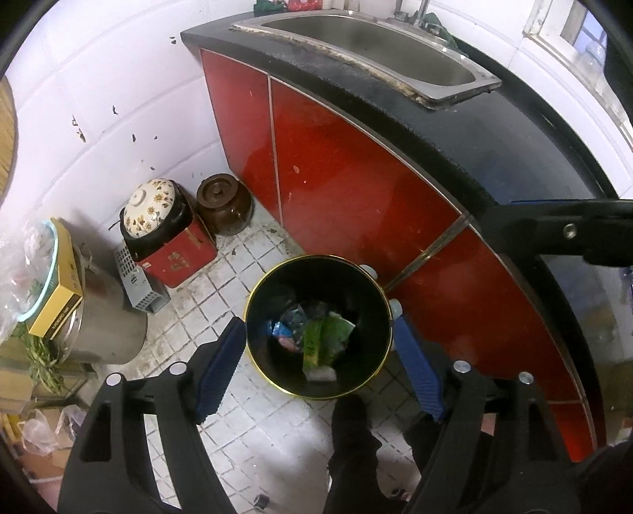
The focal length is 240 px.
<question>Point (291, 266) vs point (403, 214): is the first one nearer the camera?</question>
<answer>no</answer>
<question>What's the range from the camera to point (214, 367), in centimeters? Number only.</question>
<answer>7.7</answer>
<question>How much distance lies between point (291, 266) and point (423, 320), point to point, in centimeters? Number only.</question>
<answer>28.9</answer>
